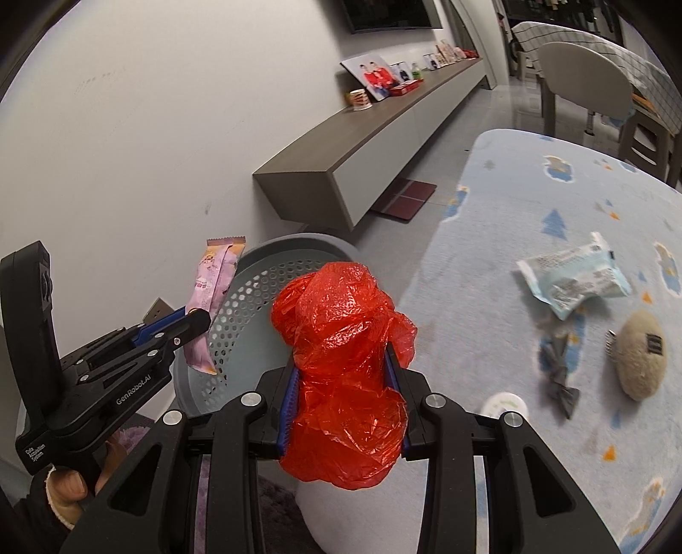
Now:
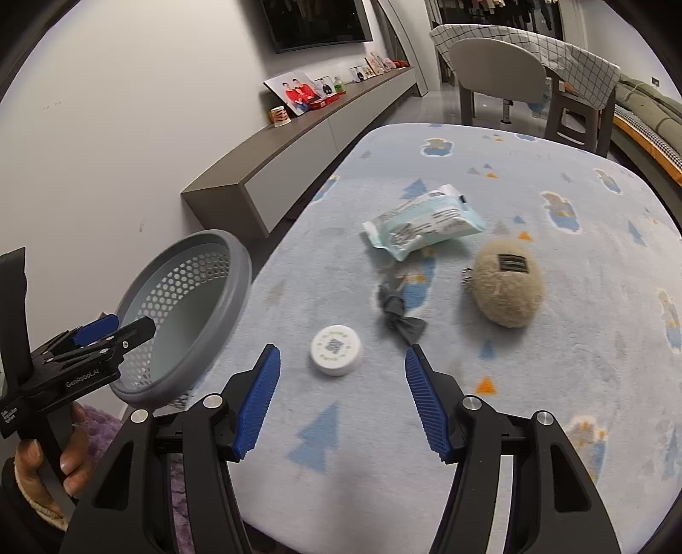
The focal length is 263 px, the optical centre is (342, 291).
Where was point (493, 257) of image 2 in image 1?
[642, 335]
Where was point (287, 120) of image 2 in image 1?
[368, 104]
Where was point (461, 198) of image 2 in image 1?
[611, 254]
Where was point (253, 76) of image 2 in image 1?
[328, 56]
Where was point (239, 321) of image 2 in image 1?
hidden
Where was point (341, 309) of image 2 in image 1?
[504, 369]
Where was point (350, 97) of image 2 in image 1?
[430, 86]
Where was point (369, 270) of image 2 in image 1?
[528, 323]
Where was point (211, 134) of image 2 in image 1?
[286, 113]
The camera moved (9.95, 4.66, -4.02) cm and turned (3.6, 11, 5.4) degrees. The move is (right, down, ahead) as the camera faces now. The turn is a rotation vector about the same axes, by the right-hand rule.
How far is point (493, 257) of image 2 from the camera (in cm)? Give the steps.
Match in image 1: (642, 335)
Lens distortion: too large to triangulate
Depth ≈ 17.5 cm
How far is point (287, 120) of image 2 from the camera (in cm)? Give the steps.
Match in image 1: (368, 104)
Lens distortion: too large to triangulate
Depth ≈ 91.5 cm
